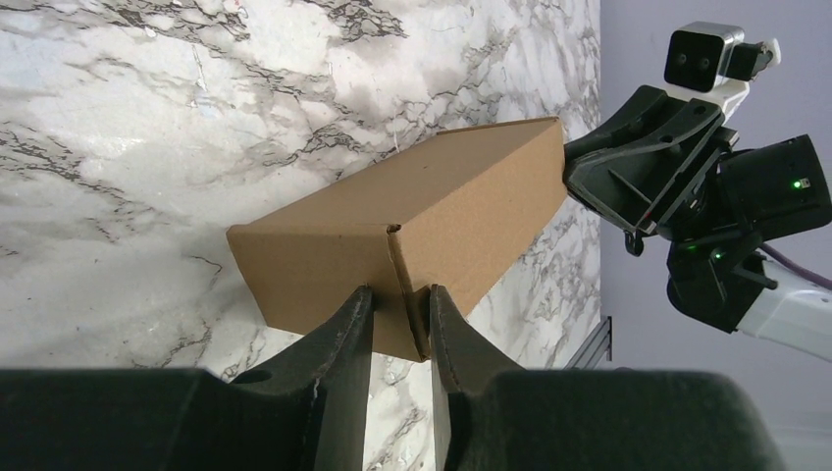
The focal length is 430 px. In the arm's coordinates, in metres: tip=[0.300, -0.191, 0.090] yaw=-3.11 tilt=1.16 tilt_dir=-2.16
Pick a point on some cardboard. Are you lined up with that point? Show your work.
Cardboard: at (432, 220)
Where the gripper would land if it went straight down: (259, 278)
Gap right in the image ≈ 0.006 m
Gap up in the image ≈ 0.026 m
Image right, in the arm's axes = (cos(yaw), sin(yaw)) = (cos(-3.11), sin(-3.11)) = (-1.000, -0.032)
Image up, in the arm's axes = (-sin(yaw), cos(yaw)) = (0.032, -1.000)
Move = gap right · image right + gap up · image up = 0.006 · (-1.000, -0.032) + 0.026 · (0.032, -1.000) = (-0.005, -0.026) m
Goal = tip + move = (0.300, -0.191) + (-0.005, -0.026) = (0.295, -0.217) m
Length of the move = √((-0.005)² + (-0.026)²) = 0.026 m
Lined up (within 0.02 m)? 0.026 ≥ 0.02, so no
